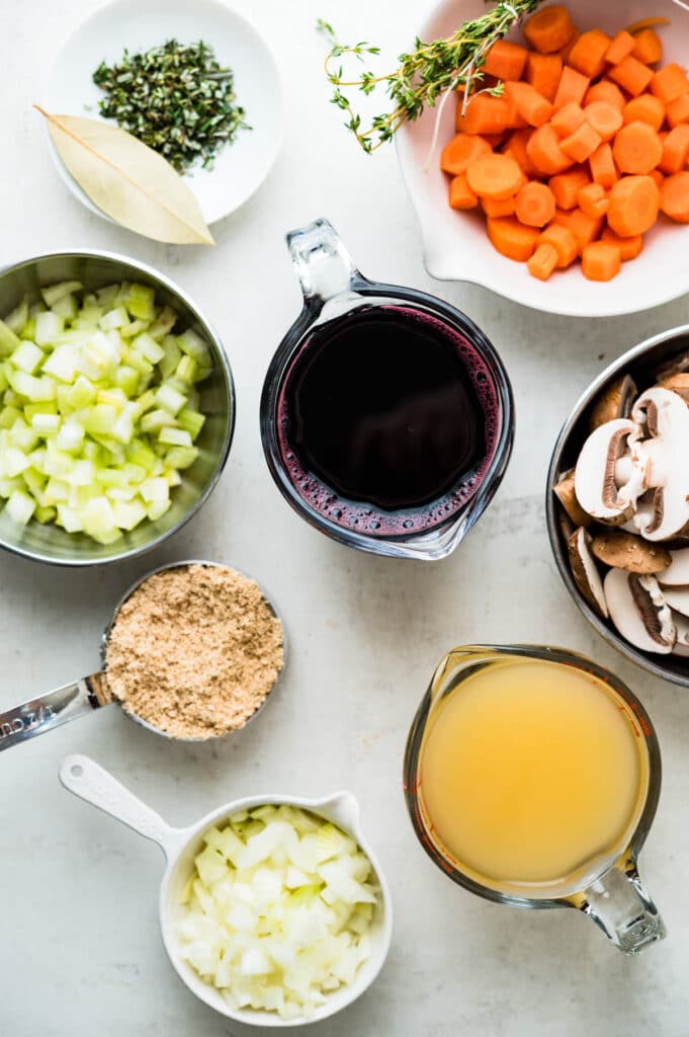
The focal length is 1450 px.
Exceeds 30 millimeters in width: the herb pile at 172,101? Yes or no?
Yes
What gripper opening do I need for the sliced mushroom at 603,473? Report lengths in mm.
About 38 millimeters
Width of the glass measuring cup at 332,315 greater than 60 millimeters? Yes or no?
Yes
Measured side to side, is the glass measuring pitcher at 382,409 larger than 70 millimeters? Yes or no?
Yes
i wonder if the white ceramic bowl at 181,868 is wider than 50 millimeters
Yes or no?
Yes
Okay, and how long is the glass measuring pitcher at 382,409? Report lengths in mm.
About 141 millimeters
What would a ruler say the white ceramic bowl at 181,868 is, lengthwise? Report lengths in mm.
About 156 millimeters
